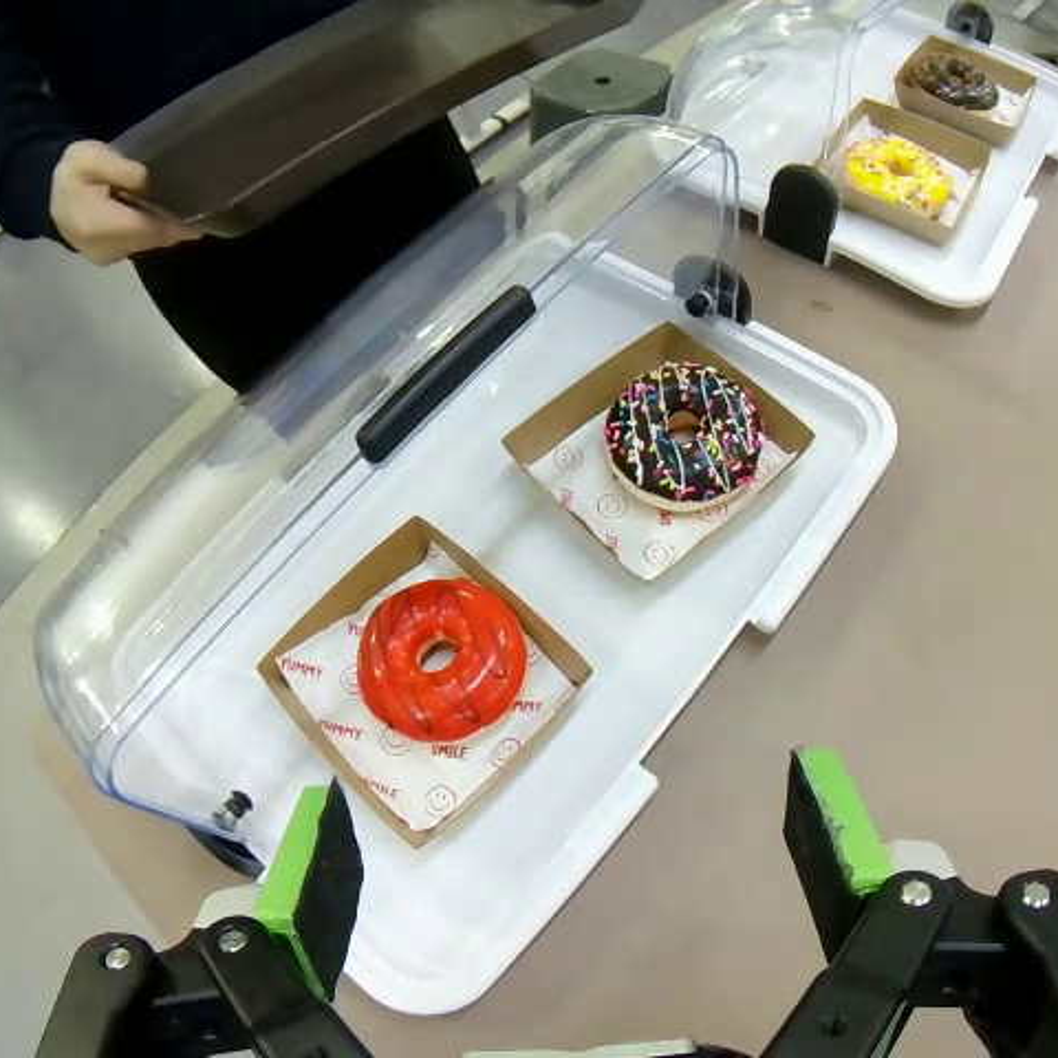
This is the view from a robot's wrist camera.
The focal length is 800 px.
1. In the real world, how wide is the red-glazed donut at column 450, row 704? [metres]
around 0.090m
2. how far between the red-glazed donut at column 450, row 704 and the white tray at column 455, row 904
[metres]
around 0.105m
3. Estimate how far from the lens the yellow sprinkled donut at column 887, row 166 is. [metres]
around 0.565m
